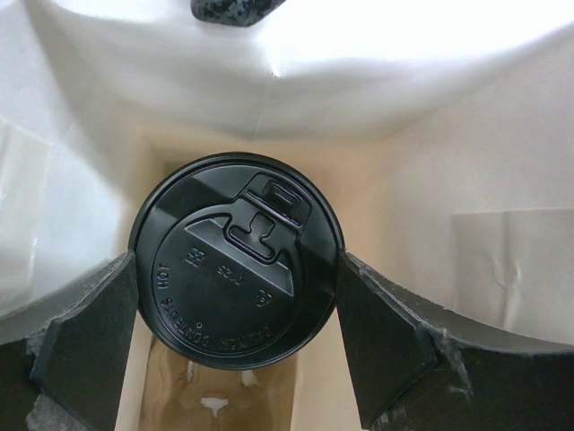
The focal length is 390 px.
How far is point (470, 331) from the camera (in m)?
0.076
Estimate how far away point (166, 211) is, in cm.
14.7
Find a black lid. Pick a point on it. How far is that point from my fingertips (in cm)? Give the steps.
Where the fingertips would meet: at (237, 260), depth ≈ 15.0 cm
Black lid: at (237, 241), depth ≈ 14.9 cm
Ahead = object depth - fingertip depth = 14.9 - 15.0 = -0.1 cm
Right of the fingertips ≈ 0.0 cm
Down from the fingertips ≈ -0.7 cm
Distance = √(ahead² + right² + down²) = √((-0.1)² + 0.0² + (-0.7)²) = 0.7 cm
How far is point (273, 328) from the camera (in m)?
0.150
